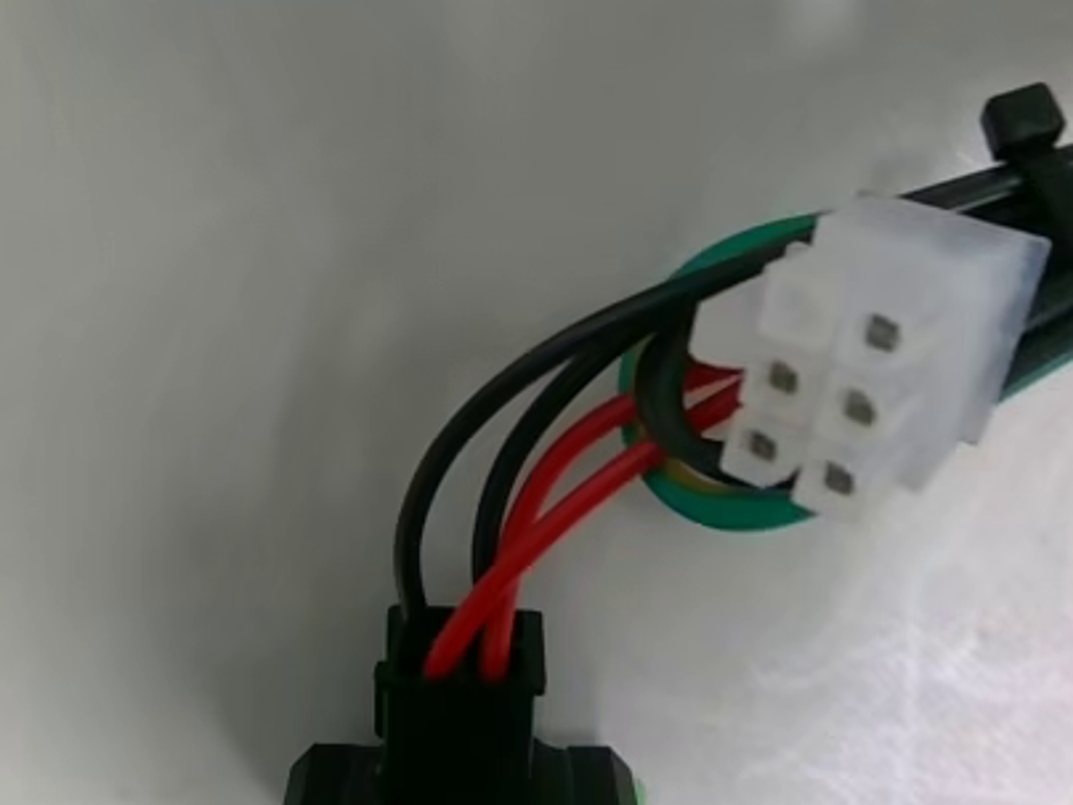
(1) Wider than 3 cm? I mean the white connector. (yes/no)
Solution: no
(2) How far off is the white connector from whoever took this picture? In centimetres, please. Roughly is fine. Leave out the unit.
Solution: 7
